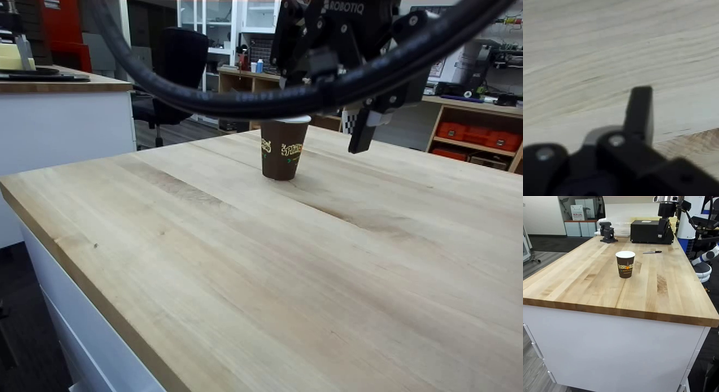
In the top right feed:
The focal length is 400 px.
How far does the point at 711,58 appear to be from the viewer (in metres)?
0.28

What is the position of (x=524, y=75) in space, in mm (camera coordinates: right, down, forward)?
(-65, -16, 295)

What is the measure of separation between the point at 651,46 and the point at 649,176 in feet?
0.64

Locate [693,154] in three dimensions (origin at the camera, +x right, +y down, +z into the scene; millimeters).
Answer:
(58, 45, 324)

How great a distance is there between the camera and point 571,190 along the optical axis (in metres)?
0.12

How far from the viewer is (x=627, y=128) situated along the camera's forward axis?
13.0 centimetres

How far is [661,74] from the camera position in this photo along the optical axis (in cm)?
29.2

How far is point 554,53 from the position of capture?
0.940 feet

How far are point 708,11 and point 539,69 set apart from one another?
12.3 centimetres

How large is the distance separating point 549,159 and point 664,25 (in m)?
0.18

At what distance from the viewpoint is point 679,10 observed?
0.27 m

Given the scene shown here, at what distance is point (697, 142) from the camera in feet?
1.04

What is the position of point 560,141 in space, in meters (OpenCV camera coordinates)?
(-0.044, 0.032, 0.319)

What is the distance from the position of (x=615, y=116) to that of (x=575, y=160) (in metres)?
0.19

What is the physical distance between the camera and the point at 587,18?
0.27 m

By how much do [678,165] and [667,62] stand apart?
0.20 meters

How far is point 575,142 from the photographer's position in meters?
0.32
